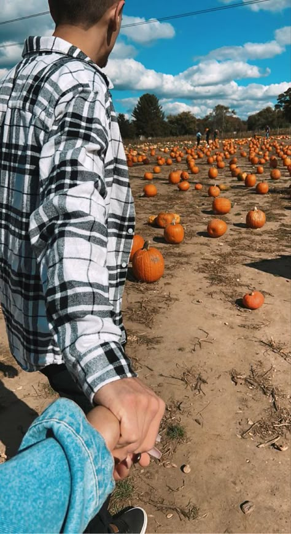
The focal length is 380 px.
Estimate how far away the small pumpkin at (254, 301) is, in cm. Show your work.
Endpoints: (242, 300), (264, 300)
True span ≈ 28.6 cm
Span in the image = 264 - 242 = 22 px
Distance from the camera = focal length × true span / span in the image = 380 × 28.6 / 22 = 494.0 cm
